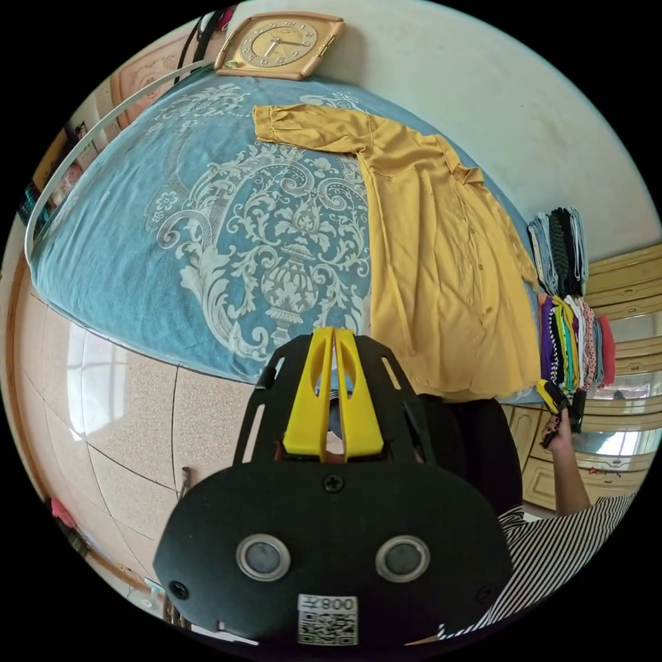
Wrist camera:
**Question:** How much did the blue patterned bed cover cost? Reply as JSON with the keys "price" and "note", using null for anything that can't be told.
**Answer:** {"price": null, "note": "The photo doesn't show what the bed cover cost."}

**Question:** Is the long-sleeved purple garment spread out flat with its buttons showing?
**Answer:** The garment spread out flat is mustard yellow, not purple.

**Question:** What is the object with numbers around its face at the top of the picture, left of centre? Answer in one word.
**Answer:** Clock

**Question:** What's the camera's distance to the yellow shirt at (442,261)?
**Answer:** 13.8 in.

**Question:** Determine the distance from the yellow shirt at (442,261) to the spot at pixel (305,282).
**Answer:** 11.7 in.

